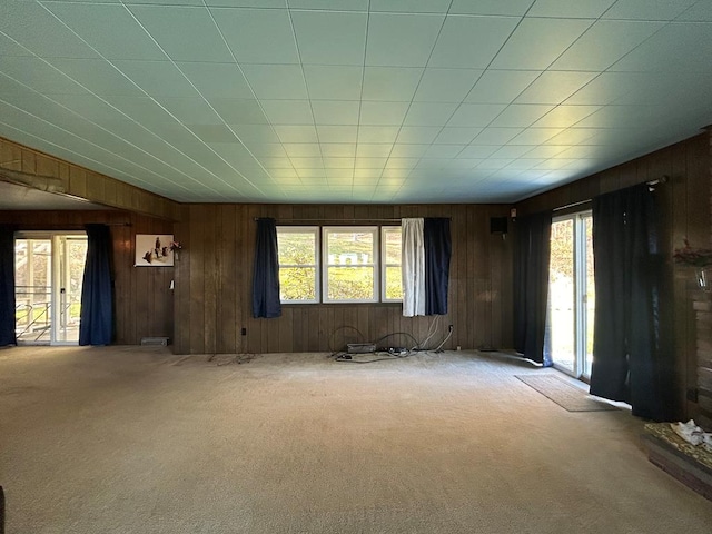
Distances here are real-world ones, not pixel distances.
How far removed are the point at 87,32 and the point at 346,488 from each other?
276cm

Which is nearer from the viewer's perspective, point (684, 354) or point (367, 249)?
point (684, 354)

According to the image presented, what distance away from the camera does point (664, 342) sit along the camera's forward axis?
2834 mm

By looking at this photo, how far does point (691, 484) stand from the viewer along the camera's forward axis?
6.75 feet

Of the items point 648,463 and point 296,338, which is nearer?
point 648,463

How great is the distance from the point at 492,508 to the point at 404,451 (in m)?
0.72

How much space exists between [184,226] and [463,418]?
4.93 m

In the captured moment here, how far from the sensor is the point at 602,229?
3.47m

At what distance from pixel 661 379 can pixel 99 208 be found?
8.06 metres

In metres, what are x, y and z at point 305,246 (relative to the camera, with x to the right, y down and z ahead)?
(-0.86, -0.35, 5.48)

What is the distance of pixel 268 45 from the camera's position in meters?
1.53

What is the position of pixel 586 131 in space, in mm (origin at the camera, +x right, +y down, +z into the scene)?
(1829, -1071, 2568)

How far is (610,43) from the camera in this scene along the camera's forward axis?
153 cm

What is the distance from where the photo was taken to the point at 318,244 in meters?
5.44

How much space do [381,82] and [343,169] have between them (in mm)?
1684

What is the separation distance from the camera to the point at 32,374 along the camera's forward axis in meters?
4.26

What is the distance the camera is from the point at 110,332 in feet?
18.9

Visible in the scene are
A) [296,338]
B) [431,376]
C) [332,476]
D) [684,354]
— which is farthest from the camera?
[296,338]

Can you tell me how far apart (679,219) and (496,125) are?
6.11ft

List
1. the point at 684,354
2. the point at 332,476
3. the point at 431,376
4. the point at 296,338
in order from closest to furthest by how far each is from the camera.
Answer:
the point at 332,476
the point at 684,354
the point at 431,376
the point at 296,338

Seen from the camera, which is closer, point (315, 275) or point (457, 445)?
point (457, 445)

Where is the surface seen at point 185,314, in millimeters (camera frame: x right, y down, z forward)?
(-2780, 770, 5277)

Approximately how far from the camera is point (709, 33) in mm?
1441
